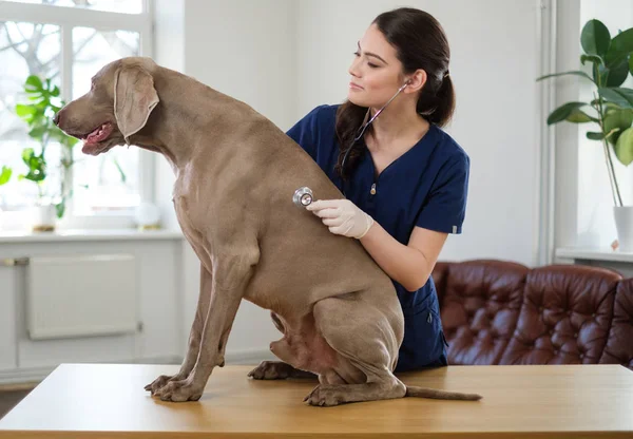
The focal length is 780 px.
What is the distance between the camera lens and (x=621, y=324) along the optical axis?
113 inches

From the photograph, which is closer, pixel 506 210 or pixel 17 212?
pixel 506 210

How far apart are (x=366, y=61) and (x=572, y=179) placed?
220 cm

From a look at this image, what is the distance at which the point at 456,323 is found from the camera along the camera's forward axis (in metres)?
3.37

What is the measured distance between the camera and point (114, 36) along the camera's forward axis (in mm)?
4719

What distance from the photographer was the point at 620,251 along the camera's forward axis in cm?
332

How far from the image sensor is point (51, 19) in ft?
14.8

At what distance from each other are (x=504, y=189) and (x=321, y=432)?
2740 millimetres

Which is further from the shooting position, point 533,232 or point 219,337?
point 533,232

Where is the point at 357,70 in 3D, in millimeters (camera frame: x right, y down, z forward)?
(84, -310, 1630)

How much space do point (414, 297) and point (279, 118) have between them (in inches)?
130

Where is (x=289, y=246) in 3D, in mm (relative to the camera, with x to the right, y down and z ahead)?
(-49, 49, 1423)

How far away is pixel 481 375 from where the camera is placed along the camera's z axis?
1.67m

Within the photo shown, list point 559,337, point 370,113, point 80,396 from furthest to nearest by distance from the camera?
point 559,337, point 370,113, point 80,396

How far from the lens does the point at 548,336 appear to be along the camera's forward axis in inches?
122

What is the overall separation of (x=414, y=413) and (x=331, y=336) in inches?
7.6

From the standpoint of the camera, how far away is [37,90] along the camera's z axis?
4.30 metres

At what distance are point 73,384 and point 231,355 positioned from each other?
316 cm

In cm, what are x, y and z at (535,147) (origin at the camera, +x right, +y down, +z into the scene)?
(101, -33, 361)

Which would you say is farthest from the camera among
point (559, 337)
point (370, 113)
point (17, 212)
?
point (17, 212)

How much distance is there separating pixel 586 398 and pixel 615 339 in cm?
150

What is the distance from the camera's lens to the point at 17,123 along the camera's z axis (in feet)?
14.8

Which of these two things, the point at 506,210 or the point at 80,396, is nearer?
the point at 80,396
